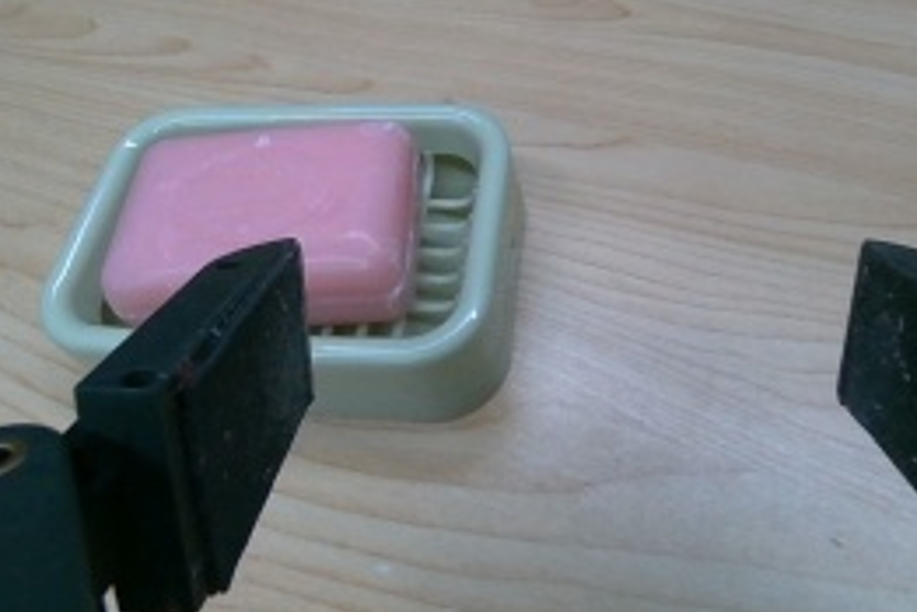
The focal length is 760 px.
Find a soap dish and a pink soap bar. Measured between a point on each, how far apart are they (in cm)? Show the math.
Soap dish: pixel (407, 372), depth ≈ 18.0 cm
Pink soap bar: pixel (316, 183), depth ≈ 19.4 cm
Offset across the image ≈ 5.2 cm
Depth offset = 19.4 - 18.0 = 1.4 cm
Distance = sqrt(offset across the image^2 + depth offset^2) = sqrt(5.2^2 + 1.4^2) = 5.4 cm
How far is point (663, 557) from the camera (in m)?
0.18
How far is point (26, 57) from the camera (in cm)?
31.0
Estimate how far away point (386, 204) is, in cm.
19.0
